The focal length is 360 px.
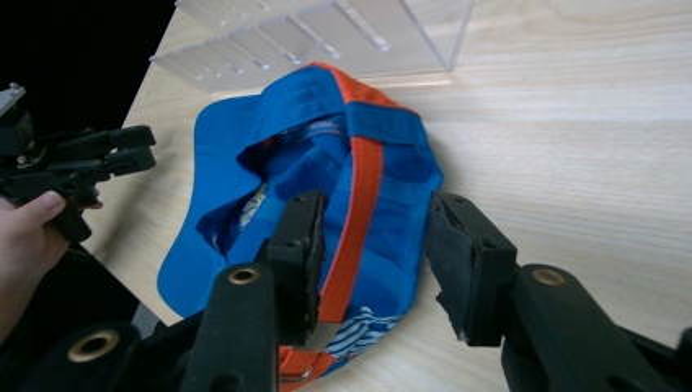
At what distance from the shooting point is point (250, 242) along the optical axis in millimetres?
188

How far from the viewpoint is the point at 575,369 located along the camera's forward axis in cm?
4.7

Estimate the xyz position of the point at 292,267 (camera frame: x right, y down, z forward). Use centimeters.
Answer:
(-1.1, 1.5, 7.5)

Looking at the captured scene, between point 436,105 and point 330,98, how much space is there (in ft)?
0.21

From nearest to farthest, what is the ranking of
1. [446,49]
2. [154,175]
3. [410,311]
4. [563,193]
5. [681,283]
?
1. [681,283]
2. [563,193]
3. [410,311]
4. [446,49]
5. [154,175]

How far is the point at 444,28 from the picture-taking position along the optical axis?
21.6 centimetres

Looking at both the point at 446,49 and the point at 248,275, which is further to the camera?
the point at 446,49

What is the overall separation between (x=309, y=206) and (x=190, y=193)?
0.29m

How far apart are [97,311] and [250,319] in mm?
1463

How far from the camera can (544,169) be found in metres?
0.16

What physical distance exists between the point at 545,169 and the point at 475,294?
0.352ft

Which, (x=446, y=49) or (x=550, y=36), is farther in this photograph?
(x=446, y=49)

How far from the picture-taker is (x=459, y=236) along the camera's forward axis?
0.263 feet

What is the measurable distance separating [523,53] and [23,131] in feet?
1.33

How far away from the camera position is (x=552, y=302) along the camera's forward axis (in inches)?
2.37

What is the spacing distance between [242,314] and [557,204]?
0.14 m

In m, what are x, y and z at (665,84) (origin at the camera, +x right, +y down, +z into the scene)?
(0.126, -0.044, 0.139)

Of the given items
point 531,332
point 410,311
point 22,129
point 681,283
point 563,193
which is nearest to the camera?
point 531,332

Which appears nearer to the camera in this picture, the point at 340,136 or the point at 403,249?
the point at 403,249

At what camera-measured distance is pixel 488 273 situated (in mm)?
72

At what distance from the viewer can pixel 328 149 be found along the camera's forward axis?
21.3 cm

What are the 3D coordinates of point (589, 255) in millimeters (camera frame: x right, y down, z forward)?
(94, 23, 136)

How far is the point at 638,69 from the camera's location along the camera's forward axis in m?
0.15
